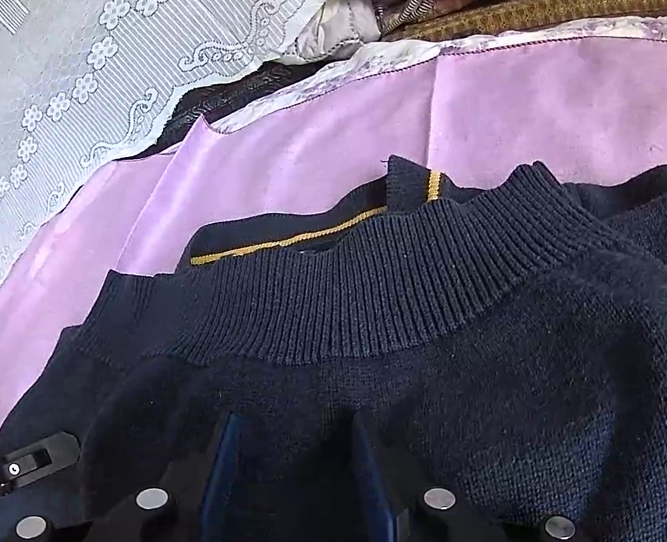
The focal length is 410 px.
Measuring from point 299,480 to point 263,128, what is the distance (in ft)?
0.90

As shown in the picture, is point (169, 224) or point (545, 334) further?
point (169, 224)

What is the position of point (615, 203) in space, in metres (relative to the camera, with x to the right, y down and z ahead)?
(0.107, -0.028, 0.128)

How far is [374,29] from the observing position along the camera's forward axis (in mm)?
383

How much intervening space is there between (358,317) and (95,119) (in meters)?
0.55

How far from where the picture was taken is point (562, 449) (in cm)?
8.1

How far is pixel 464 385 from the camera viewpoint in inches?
4.30

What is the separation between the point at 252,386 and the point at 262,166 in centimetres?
18.4

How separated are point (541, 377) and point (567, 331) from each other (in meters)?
0.01

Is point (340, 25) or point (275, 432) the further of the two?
point (340, 25)

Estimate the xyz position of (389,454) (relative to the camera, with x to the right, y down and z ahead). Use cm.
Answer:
(1.4, 4.4, 9.3)

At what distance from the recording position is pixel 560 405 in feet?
0.29

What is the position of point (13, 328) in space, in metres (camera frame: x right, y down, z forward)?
(-0.341, 0.052, 0.341)

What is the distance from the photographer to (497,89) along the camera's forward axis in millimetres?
201

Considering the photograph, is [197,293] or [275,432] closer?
[275,432]

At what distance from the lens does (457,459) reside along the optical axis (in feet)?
0.31

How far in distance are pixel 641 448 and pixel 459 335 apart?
0.215 ft

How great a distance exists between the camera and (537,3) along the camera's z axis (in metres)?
0.29

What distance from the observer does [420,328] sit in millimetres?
129

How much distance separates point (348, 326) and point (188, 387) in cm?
6.7

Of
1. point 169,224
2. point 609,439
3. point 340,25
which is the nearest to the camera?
point 609,439

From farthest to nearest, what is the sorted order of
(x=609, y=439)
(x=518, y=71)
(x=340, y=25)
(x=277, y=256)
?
1. (x=340, y=25)
2. (x=518, y=71)
3. (x=277, y=256)
4. (x=609, y=439)

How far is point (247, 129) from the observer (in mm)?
331
